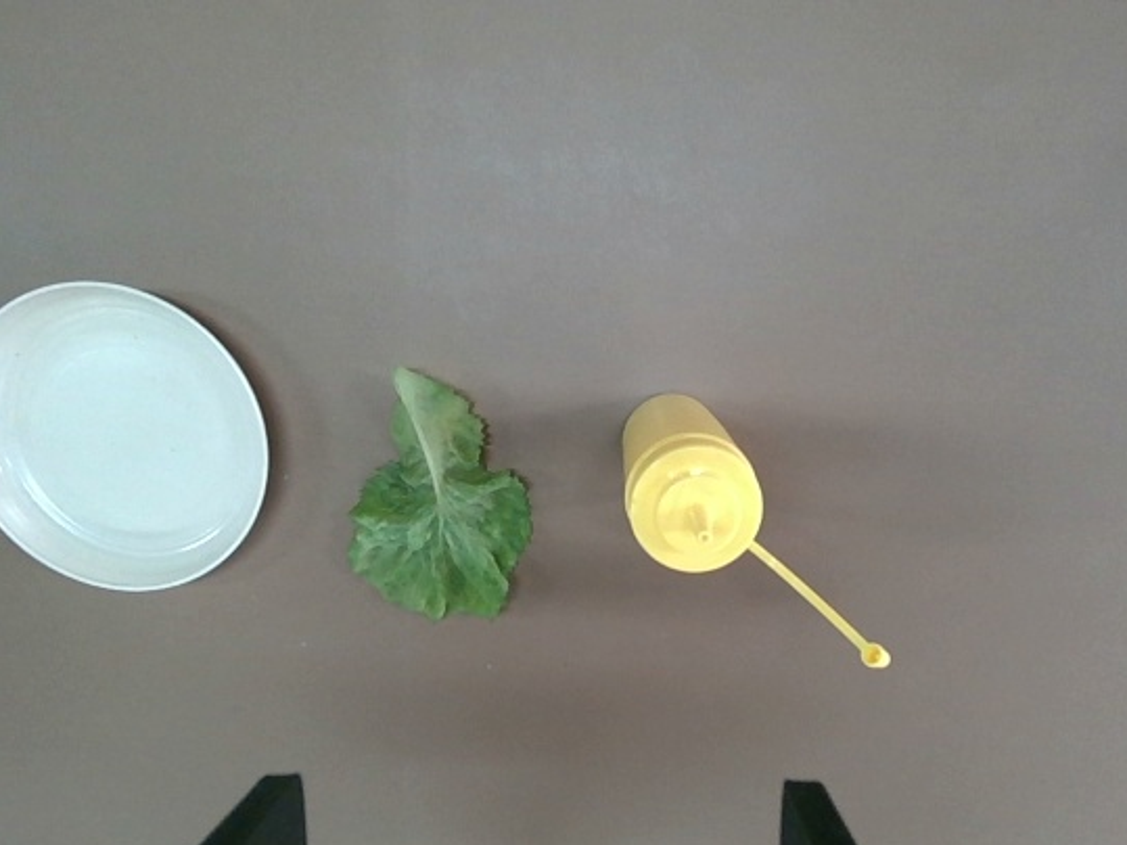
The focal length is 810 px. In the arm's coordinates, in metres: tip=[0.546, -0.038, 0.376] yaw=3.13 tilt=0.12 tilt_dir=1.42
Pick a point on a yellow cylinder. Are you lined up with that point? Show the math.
Yellow cylinder: pixel (691, 486)
Spot straight below the gripper: (592, 459)
Offset right in the picture ≈ 0.048 m
Offset up in the picture ≈ 0.019 m, after correcting for the viewing angle (in raw pixels, the point is below the landing spot)
Picture right, in the arm's axes = (cos(yaw), sin(yaw)) = (cos(3.13), sin(3.13)) = (-1.000, 0.012)
Picture up, in the arm's axes = (-sin(yaw), cos(yaw)) = (-0.012, -1.000)
Move = offset right × picture right + offset up × picture up = 0.048 × (-1.000, 0.012) + 0.019 × (-0.012, -1.000) = (-0.048, -0.018) m
Target = tip + move = (0.546, -0.038) + (-0.048, -0.018) = (0.498, -0.056) m
Distance to move = √((-0.048)² + (-0.018)²) = 0.051 m
Lined up (within 0.02 m)? 0.051 ≥ 0.02, so no
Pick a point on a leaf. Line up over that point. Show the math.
Leaf: pixel (440, 521)
Spot straight below the gripper: (592, 459)
Offset right in the picture ≈ -0.100 m
Offset up in the picture ≈ -0.037 m
Picture right, in the arm's axes = (cos(yaw), sin(yaw)) = (cos(3.13), sin(3.13)) = (-1.000, 0.012)
Picture up, in the arm's axes = (-sin(yaw), cos(yaw)) = (-0.012, -1.000)
Move = offset right × picture right + offset up × picture up = -0.100 × (-1.000, 0.012) + (-0.037) × (-0.012, -1.000) = (0.100, 0.036) m
Target = tip + move = (0.546, -0.038) + (0.100, 0.036) = (0.646, -0.002) m
Distance to move = √(0.100² + 0.036²) = 0.106 m
Lined up to begin with (within 0.02 m)? 0.106 ≥ 0.02, so no
